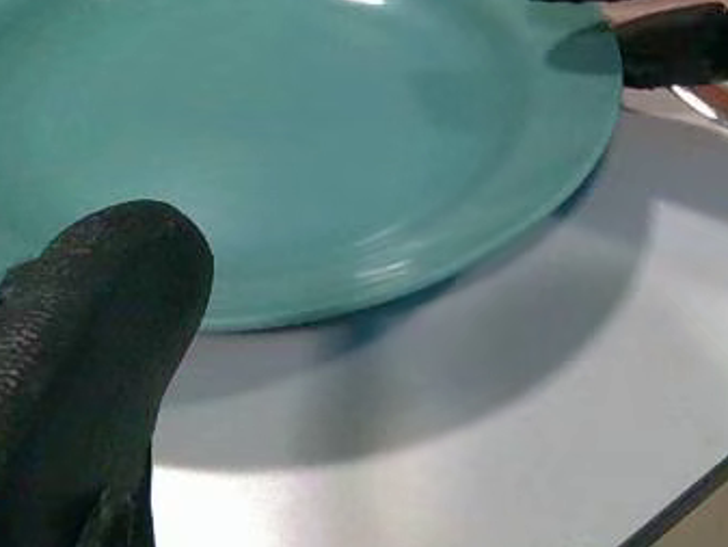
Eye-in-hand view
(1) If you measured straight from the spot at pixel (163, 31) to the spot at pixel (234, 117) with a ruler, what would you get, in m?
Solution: Estimated: 0.053 meters.
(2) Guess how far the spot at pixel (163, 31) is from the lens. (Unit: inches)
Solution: Estimated at 11.7 inches.
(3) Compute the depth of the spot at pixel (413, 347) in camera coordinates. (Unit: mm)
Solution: Roughly 225 millimeters from the viewpoint.
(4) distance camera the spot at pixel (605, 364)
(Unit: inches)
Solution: The camera is 8.8 inches from the spot at pixel (605, 364).
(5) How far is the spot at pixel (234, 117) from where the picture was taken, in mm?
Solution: Somewhere near 271 millimeters.
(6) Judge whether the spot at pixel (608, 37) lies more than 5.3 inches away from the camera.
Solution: yep
